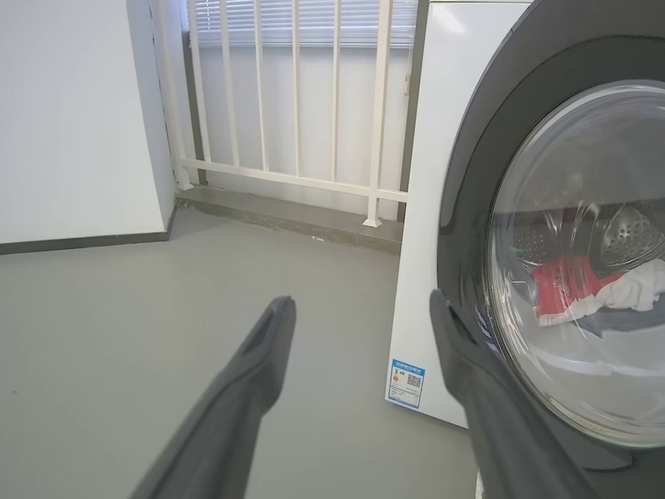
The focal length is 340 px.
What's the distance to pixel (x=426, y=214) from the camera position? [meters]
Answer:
0.481
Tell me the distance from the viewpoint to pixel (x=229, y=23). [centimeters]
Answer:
121.4
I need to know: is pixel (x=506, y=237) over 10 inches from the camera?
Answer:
yes
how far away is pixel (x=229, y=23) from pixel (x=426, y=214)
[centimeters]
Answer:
116.5
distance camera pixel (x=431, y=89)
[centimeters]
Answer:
41.7
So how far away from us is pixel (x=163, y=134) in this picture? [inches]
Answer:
57.5
